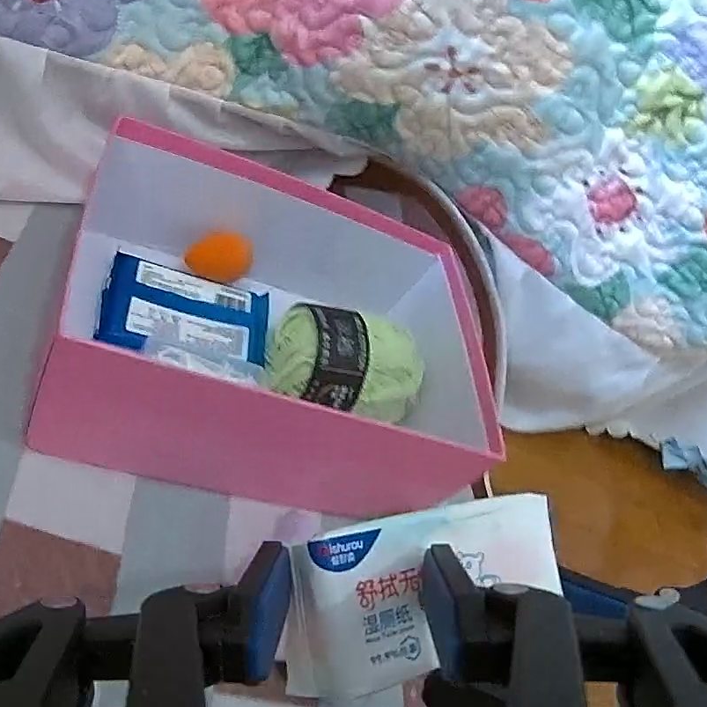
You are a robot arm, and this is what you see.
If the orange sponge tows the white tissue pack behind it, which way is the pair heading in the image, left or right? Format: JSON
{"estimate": "left"}
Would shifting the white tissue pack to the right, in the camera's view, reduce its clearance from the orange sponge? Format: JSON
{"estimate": "no"}
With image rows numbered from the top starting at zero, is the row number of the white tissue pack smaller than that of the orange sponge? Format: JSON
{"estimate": "no"}
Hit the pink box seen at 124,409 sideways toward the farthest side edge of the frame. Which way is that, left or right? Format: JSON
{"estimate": "right"}
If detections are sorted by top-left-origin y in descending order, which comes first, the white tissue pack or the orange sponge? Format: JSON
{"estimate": "the white tissue pack"}
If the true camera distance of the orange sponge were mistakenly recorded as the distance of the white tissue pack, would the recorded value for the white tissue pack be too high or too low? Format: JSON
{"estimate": "too high"}
